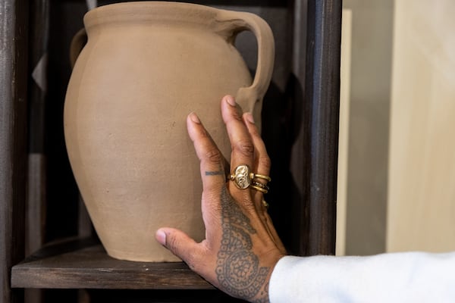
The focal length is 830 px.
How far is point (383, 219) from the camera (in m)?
1.134
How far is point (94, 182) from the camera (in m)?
0.912
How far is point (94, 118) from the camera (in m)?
0.894
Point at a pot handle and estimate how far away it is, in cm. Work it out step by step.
Location: (262, 57)
Edge pixels: (246, 12), (259, 114)
Apparent size = sqrt((259 - 246)^2 + (114 - 12)^2) = 103 px
Actual size: about 11.5 cm
Distance from the camera = focal length * actual size / apparent size = 830 * 11.5 / 103 = 92.7 cm
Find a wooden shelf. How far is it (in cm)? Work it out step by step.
Location: (99, 270)
Edge pixels: (14, 266), (213, 287)
Apparent size = sqrt((213 - 14)^2 + (287 - 266)^2) = 200 px
Actual size: about 21.1 cm
Distance from the camera = focal length * actual size / apparent size = 830 * 21.1 / 200 = 87.6 cm
